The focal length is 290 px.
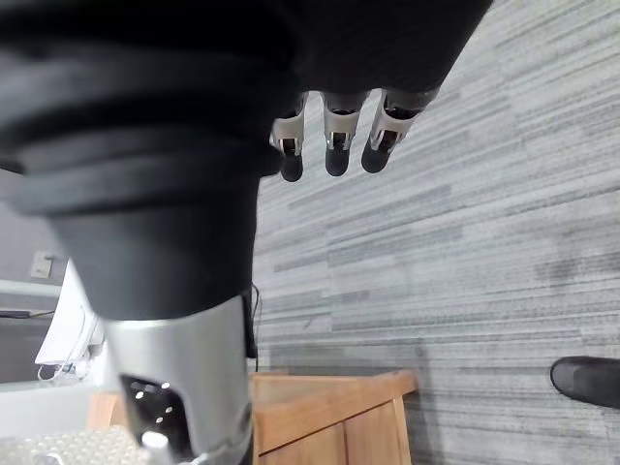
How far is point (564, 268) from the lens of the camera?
51.9cm

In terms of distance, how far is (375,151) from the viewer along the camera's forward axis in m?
0.17

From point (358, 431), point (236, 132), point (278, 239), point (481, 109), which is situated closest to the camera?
point (236, 132)

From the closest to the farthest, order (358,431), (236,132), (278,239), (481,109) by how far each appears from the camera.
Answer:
(236,132) → (358,431) → (481,109) → (278,239)

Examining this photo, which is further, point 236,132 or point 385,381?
point 385,381

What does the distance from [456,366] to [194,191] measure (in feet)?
2.21

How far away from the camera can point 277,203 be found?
1064 millimetres

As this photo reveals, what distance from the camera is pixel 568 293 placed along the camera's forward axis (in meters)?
0.51

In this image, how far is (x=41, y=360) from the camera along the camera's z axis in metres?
0.81

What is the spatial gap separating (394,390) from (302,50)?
66.0 centimetres

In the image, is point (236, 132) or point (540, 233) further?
point (540, 233)

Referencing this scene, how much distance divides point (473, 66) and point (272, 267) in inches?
31.02

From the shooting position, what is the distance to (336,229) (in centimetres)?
85.9

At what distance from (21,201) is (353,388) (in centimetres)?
53.7

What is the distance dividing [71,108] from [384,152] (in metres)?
0.15

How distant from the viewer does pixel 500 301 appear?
56.6 centimetres

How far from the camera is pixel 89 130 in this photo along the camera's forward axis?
0.05 metres

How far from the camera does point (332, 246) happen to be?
85.2cm

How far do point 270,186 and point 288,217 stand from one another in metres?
0.18

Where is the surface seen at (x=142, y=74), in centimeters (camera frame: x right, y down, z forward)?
(-2.5, -2.7, 4.6)

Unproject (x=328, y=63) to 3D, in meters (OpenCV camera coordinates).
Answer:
(0.006, -0.042, 0.068)

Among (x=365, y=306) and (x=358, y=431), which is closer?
(x=358, y=431)

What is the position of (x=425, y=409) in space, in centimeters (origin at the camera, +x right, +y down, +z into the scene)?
(25.4, 34.0, 59.7)
